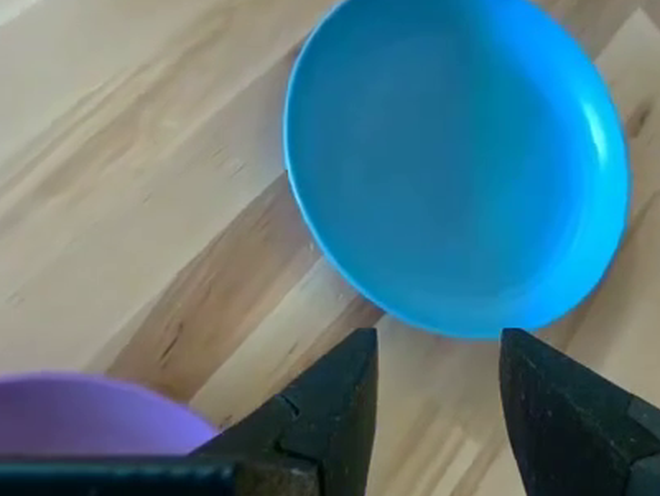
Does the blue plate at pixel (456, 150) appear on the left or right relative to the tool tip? Right
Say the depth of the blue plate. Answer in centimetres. 30.6cm
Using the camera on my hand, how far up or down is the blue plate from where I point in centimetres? 1.0cm up
